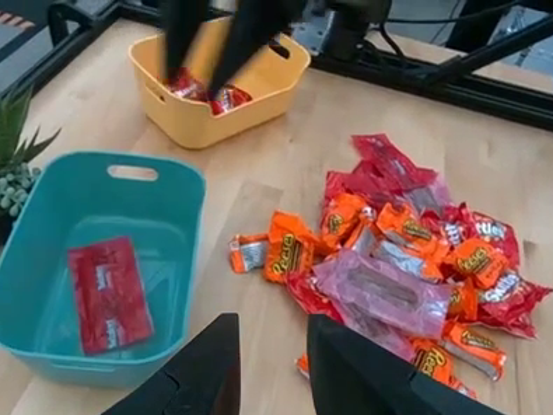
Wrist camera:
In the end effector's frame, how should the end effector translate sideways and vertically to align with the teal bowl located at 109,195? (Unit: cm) left by 14.0 cm and down by 4.2 cm
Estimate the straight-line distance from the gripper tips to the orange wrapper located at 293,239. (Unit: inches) 13.0 in
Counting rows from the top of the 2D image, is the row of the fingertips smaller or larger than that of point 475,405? smaller
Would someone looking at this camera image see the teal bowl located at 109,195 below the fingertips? no
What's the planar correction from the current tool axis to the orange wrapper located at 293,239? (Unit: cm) right by 4.0 cm and down by 7.7 cm
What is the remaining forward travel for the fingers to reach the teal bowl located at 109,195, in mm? 347 mm
